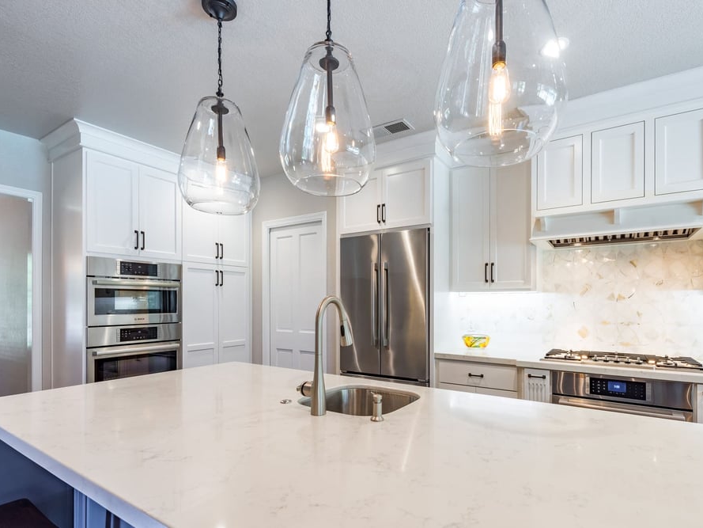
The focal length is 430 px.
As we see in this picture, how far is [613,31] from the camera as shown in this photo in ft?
6.55

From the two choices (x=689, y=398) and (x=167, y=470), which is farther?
(x=689, y=398)

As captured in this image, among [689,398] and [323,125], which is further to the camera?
[689,398]

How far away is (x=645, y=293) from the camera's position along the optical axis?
2821mm

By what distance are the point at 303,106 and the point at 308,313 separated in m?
2.96

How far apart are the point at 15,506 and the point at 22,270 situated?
381 cm

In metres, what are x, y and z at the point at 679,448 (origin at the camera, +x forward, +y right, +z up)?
(1.08, 0.83, -0.47)

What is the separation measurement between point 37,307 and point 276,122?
89.3 inches

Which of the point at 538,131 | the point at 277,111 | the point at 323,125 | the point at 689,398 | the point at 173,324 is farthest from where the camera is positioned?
the point at 173,324

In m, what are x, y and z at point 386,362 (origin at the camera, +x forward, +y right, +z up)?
(3.25, 0.26, -0.74)

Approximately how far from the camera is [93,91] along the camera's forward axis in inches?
101

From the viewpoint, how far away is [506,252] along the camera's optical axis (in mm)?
3082

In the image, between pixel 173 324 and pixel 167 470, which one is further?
pixel 173 324

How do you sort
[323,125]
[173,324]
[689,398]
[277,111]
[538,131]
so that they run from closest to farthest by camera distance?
1. [538,131]
2. [323,125]
3. [689,398]
4. [277,111]
5. [173,324]

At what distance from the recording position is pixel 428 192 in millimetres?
3169

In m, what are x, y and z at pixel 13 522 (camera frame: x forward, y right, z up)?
(1.25, -0.98, -0.75)

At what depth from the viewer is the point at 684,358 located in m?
2.58

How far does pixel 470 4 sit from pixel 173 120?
2.56m

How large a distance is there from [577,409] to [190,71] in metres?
2.43

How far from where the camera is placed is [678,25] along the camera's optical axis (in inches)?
76.9

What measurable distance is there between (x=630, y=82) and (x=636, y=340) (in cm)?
163

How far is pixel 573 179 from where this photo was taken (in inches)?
107

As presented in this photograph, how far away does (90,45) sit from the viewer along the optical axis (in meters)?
2.10
